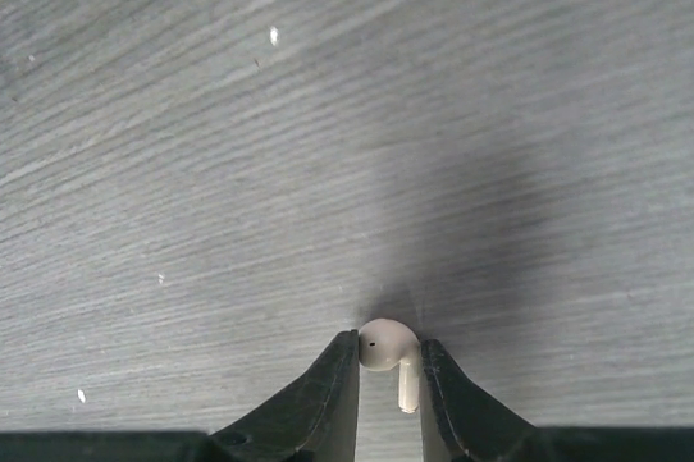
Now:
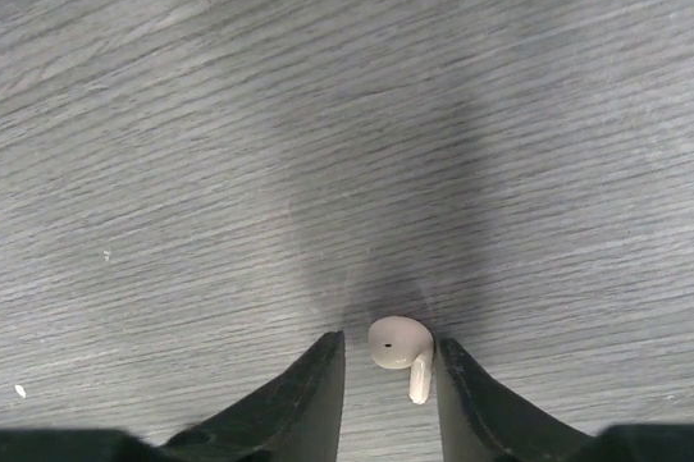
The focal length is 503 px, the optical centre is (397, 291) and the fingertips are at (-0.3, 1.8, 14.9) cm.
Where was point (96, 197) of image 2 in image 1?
[157, 227]
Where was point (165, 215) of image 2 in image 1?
[210, 246]
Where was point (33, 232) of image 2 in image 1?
[106, 255]
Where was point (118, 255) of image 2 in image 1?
[170, 279]
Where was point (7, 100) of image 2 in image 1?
[98, 144]
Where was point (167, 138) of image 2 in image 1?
[216, 179]
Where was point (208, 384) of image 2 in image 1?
[235, 405]
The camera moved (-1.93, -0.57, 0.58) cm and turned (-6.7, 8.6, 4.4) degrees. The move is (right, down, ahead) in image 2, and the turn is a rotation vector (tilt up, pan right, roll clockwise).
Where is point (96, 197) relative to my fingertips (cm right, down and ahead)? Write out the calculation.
In image 1: (157, 227)
Lens distortion: small
Without the rotation = (157, 227) rotated by (6.7, -8.6, -4.4) degrees = (43, 181)
Shift in x = 43 - 96 = -53 px
Pixels from centre = 43 - 397 = -354 px
Depth = (focal length * move right - pixels from centre * move ahead) / shift = (503 * (-1.93) - (-354) * 0.58) / (-53) = (-970.79 - (-205.32)) / (-53) = -765.47 / (-53) = 14.4 cm
Right of the camera = (x - centre x) * depth / focal length = (96 - 397) * 14.4 / 503 = -8.6 cm
Down from the camera = (y - centre y) * depth / focal length = (197 - 291) * 14.4 / 503 = -2.7 cm
Offset = (right, down, depth) - fingertips = (-8.6, -2.7, 14.4) - (-0.3, 1.8, 14.9) = (-8.3, -4.5, -0.5) cm
Would the fingertips close on that exact spot? no
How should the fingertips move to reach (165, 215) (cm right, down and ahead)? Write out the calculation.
In image 1: (210, 246)
Lens distortion: small
Without the rotation = (210, 246) rotated by (6.7, -8.6, -4.4) degrees = (109, 199)
Shift in x = 109 - 165 = -56 px
Pixels from centre = 109 - 397 = -288 px
Depth = (focal length * move right - pixels from centre * move ahead) / shift = (503 * (-1.93) - (-288) * 0.58) / (-56) = (-970.79 - (-167.04)) / (-56) = -803.75 / (-56) = 14.4 cm
Right of the camera = (x - centre x) * depth / focal length = (165 - 397) * 14.4 / 503 = -6.6 cm
Down from the camera = (y - centre y) * depth / focal length = (215 - 291) * 14.4 / 503 = -2.2 cm
Offset = (right, down, depth) - fingertips = (-6.6, -2.2, 14.4) - (-0.3, 1.8, 14.9) = (-6.3, -4.0, -0.5) cm
Would the fingertips close on that exact spot? no
